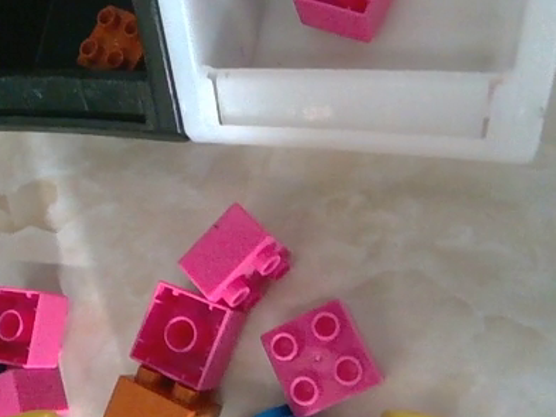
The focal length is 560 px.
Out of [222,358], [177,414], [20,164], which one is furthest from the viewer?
[20,164]

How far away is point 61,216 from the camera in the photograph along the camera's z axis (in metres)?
0.26

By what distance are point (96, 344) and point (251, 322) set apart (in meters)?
0.07

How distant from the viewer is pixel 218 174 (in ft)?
0.79

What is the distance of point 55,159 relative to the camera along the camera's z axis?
0.874 ft

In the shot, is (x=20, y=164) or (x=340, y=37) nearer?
(x=340, y=37)

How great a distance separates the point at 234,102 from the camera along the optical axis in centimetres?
20.1

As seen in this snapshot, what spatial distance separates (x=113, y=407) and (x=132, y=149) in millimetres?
119

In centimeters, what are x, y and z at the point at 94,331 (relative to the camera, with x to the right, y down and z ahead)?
(-8.1, 5.4, 23.7)

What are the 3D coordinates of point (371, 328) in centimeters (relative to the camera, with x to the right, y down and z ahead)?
(3.4, 4.4, 20.9)

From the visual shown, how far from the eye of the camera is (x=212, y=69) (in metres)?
0.20

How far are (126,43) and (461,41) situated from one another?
140mm

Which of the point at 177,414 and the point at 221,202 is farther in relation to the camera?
the point at 221,202

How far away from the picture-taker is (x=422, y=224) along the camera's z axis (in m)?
0.21

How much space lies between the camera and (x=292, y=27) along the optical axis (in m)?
0.25

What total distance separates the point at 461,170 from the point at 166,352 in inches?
5.09

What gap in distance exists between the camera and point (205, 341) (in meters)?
0.20

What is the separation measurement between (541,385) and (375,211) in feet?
0.27

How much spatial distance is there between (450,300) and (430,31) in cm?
10.6

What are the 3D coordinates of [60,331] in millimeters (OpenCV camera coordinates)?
(-96, 54, 236)

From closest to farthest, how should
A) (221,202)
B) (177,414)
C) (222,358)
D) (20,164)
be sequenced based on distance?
1. (177,414)
2. (222,358)
3. (221,202)
4. (20,164)

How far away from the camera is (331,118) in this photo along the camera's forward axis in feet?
0.64

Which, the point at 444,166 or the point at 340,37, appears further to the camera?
the point at 340,37
